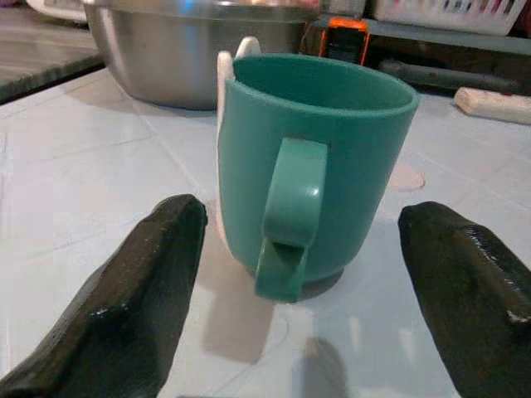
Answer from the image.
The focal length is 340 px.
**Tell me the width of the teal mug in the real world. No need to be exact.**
A grasp on the teal mug requires a jaw opening of about 7 cm.

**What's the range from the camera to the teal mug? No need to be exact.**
From the viewpoint of this photo, the teal mug is 11 cm away.

